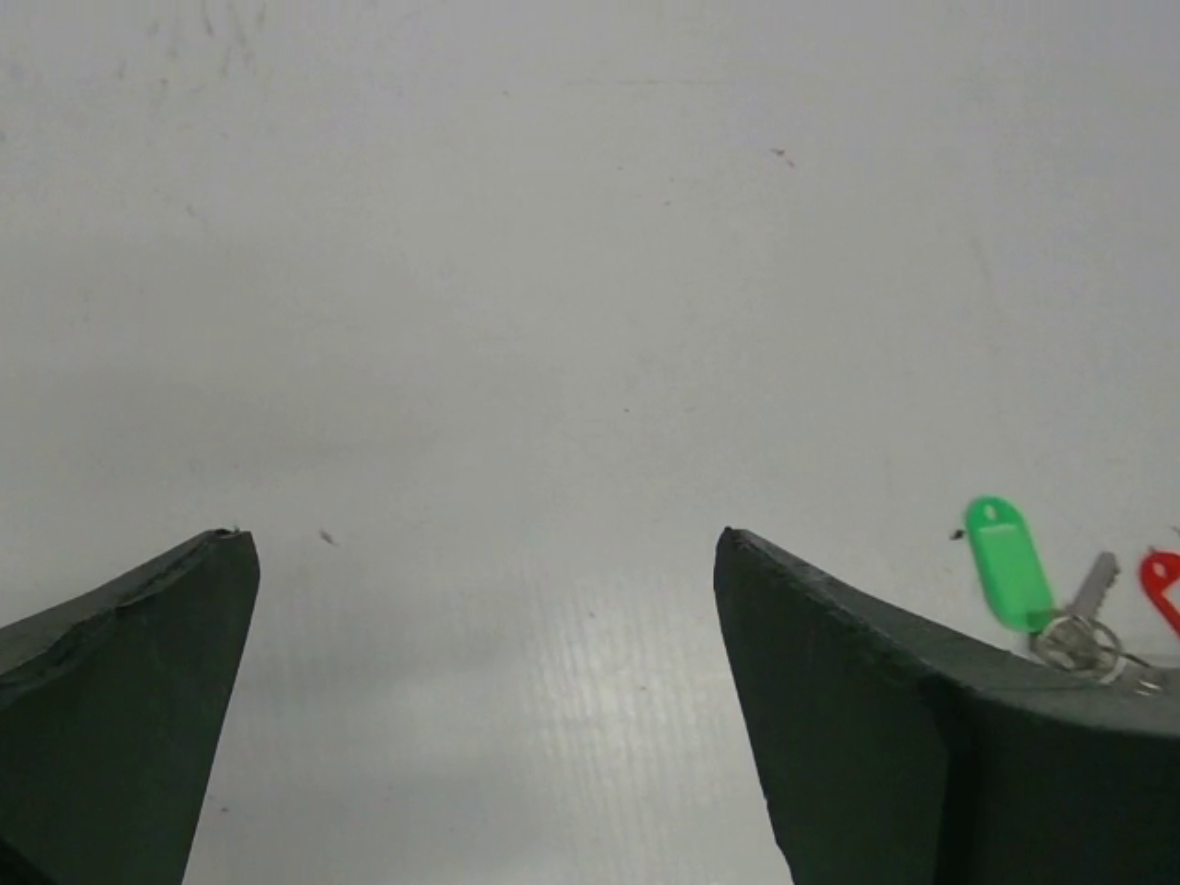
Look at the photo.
Measured from the camera, the small green plastic tag is twenty-eight centimetres away.
At its longest, the small green plastic tag measures roughly five centimetres.
